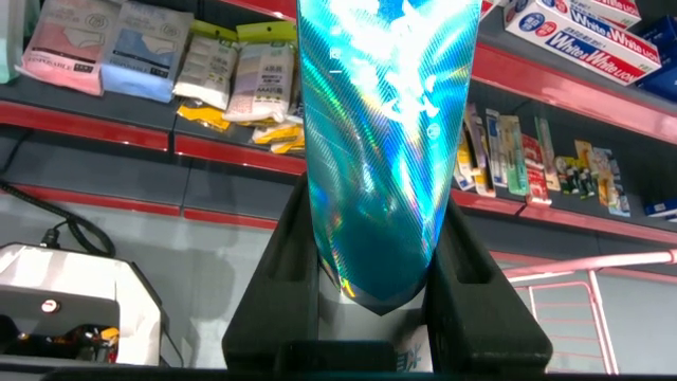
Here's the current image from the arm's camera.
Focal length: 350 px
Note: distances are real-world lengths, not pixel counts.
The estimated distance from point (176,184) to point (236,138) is 43.4 cm.
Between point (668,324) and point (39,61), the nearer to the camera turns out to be point (39,61).
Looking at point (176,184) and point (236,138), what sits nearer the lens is point (236,138).
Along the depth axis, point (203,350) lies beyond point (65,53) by 43.5 cm.
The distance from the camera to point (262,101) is 68.0 cm.
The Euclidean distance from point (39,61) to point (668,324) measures 255.3 cm.
